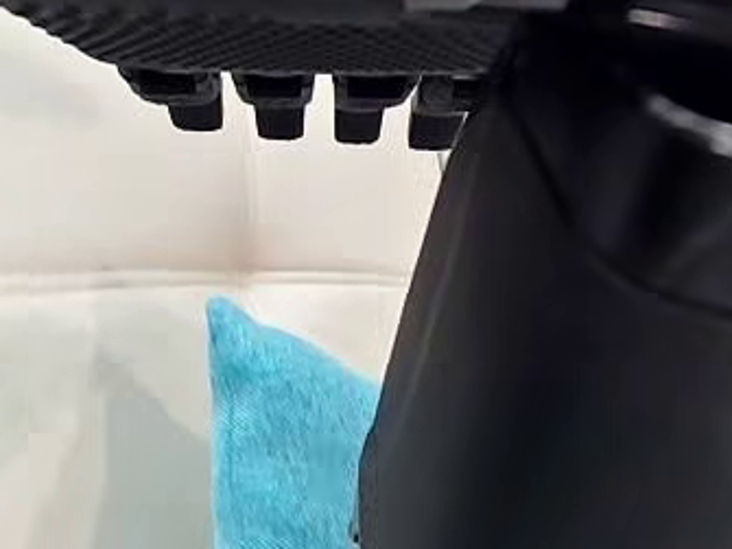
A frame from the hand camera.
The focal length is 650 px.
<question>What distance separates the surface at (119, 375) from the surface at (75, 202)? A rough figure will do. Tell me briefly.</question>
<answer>7 cm</answer>
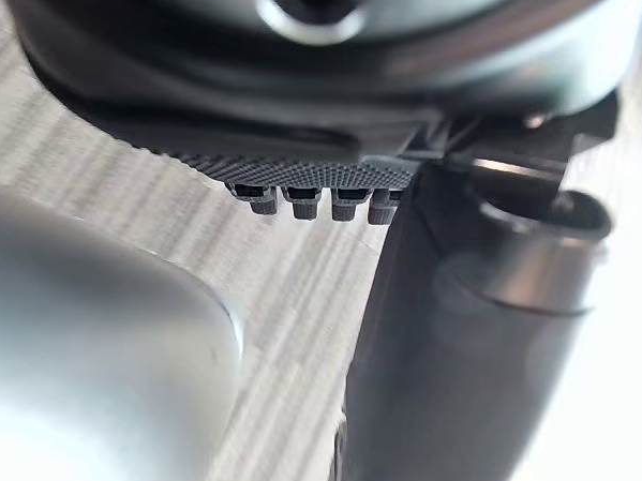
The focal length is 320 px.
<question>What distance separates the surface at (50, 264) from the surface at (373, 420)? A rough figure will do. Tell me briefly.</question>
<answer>17 cm</answer>
